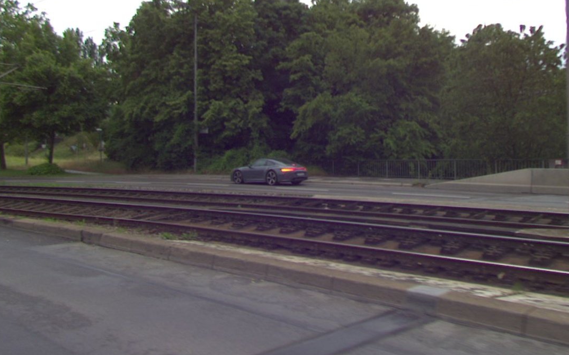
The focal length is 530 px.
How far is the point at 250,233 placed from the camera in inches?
412

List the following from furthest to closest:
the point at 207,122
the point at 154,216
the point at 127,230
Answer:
the point at 207,122 → the point at 154,216 → the point at 127,230

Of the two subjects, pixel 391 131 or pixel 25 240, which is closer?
pixel 25 240

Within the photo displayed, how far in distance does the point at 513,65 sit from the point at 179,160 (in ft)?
75.4

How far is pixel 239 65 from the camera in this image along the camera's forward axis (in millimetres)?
34489

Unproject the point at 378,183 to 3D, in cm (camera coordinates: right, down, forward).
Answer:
(443, 29, 2469)

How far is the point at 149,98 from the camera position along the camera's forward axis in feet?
124

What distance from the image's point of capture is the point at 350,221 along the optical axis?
10.9 m

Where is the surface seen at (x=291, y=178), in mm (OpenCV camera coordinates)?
(327, 37, 24315)

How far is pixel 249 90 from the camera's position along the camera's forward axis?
35785mm

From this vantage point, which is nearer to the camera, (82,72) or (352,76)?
(352,76)

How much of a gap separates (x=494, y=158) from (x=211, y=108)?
18638 mm

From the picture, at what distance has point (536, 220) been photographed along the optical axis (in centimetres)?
1102

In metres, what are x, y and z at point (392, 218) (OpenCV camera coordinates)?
(2.44, 0.89, 11.81)

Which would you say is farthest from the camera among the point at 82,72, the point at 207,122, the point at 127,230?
the point at 82,72

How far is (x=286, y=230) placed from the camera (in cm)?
1015

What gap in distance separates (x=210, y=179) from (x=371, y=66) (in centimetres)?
1169

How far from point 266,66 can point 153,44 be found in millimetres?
11079

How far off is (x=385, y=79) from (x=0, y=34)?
118ft

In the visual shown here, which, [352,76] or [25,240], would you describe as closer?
[25,240]

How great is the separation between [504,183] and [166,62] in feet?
87.0

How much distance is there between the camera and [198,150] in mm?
36099

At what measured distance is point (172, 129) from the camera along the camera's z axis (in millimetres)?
37320
